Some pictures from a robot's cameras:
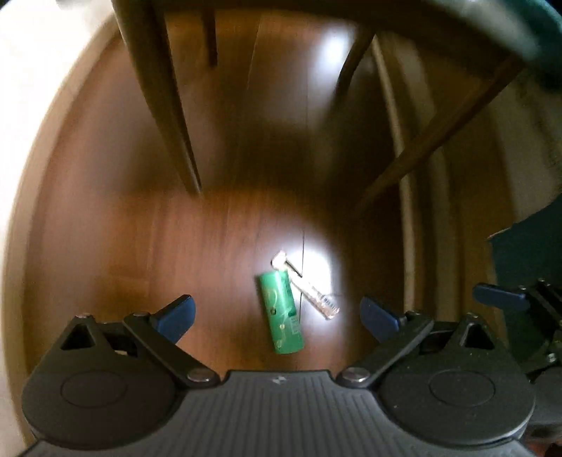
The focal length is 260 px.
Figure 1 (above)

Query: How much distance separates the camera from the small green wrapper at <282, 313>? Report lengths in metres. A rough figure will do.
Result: 0.40
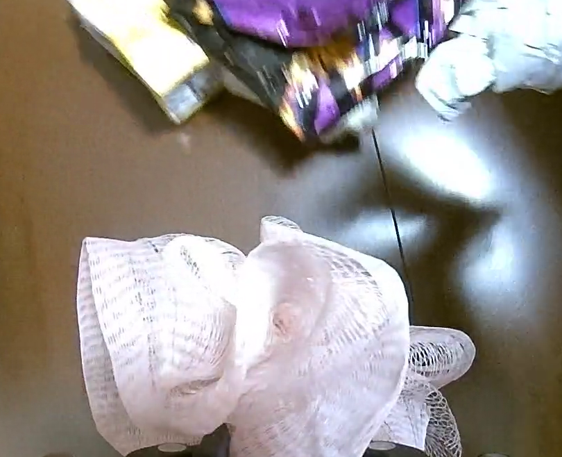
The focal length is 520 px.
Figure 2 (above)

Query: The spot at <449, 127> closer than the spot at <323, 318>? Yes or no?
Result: no
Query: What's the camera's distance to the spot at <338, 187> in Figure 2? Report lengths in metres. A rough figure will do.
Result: 0.33
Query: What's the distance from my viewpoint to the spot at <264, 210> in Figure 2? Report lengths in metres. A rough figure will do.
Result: 0.32
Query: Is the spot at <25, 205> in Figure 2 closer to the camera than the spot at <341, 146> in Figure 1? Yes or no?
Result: yes
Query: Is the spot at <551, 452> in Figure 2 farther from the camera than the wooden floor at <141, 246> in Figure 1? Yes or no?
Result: no
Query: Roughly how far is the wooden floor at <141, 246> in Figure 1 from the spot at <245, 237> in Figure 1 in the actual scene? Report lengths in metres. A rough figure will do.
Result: 0.20
